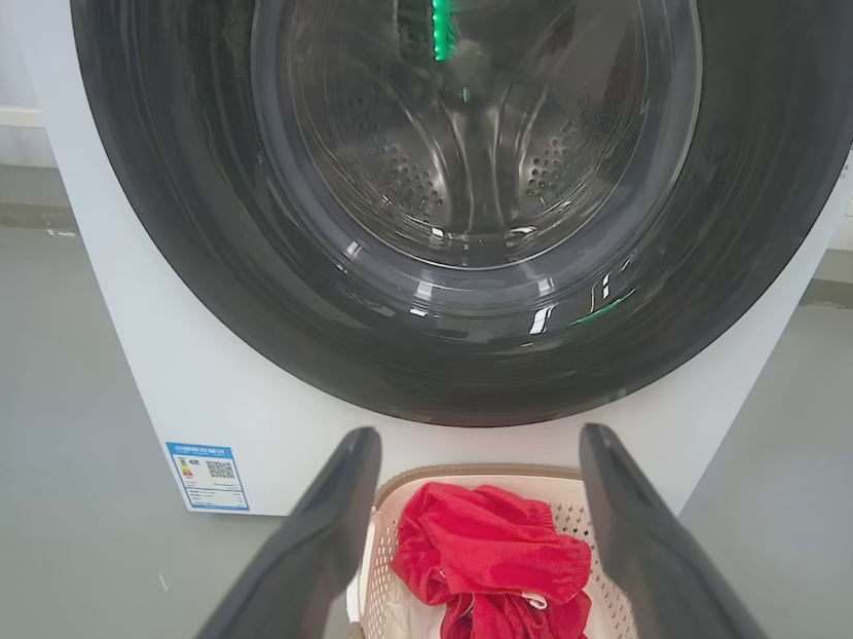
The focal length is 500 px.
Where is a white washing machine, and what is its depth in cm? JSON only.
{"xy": [457, 214], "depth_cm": 40.5}
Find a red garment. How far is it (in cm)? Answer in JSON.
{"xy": [484, 553], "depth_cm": 42.1}
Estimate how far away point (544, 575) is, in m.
0.412
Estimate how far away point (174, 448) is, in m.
0.514
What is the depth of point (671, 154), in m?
0.345
